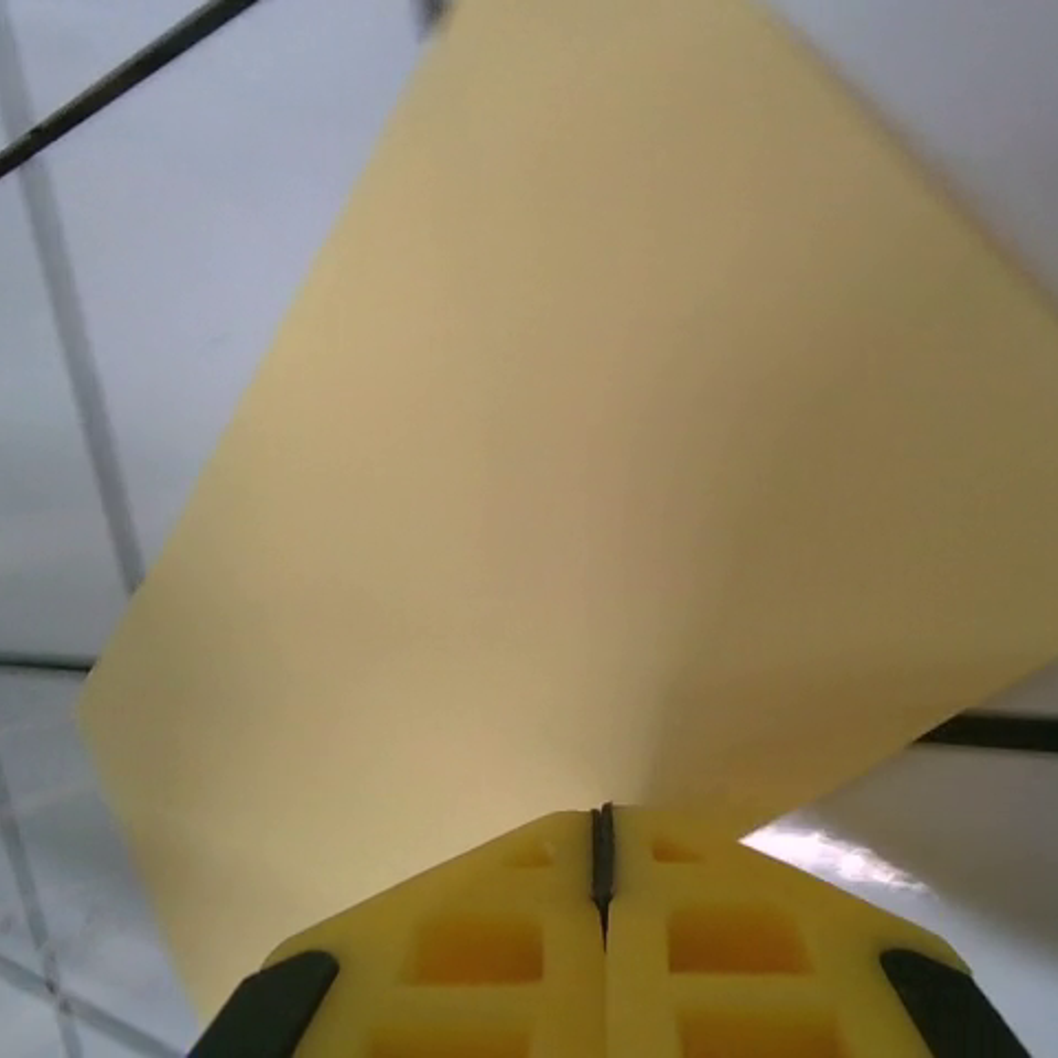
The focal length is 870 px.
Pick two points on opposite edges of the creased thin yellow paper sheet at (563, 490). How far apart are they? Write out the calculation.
Physical span: about 9.4 cm
Edges: (373, 163), (754, 819)
Span in the image = sqrt((754 - 373)^2 + (819 - 163)^2) = 759 px
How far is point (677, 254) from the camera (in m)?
0.091
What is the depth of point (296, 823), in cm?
15.6
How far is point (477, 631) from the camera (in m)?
0.120
